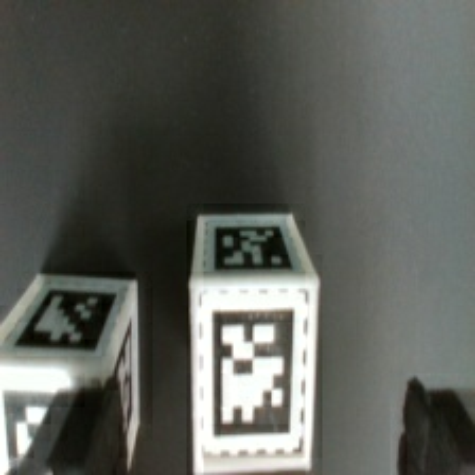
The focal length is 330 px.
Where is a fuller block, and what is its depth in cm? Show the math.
Pixel: (255, 283)
Edges: (191, 343), (314, 343)
Span in pixels = 314 - 191 = 123 px
Physical span ≈ 3.0 cm
Depth = focal length · physical span / span in pixels = 330 · 3.0 / 123 = 8.0 cm
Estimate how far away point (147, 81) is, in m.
0.097
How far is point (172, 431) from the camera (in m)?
0.118
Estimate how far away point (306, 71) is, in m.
0.100
